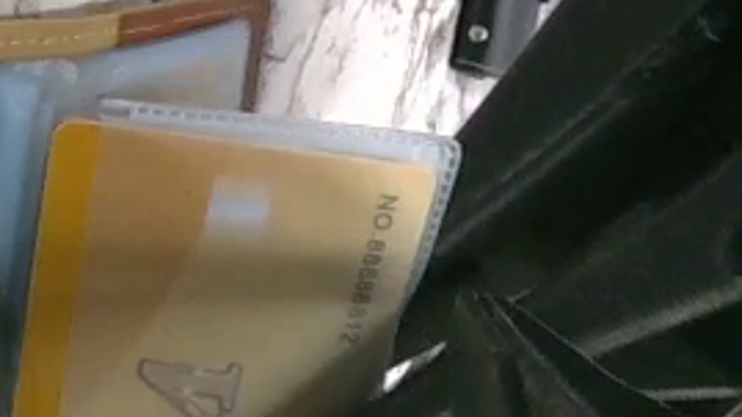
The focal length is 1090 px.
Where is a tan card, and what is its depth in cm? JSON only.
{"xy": [222, 280], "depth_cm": 14.9}
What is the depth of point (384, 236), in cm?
15.2
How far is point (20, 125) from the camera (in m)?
0.135
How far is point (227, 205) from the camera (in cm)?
14.5
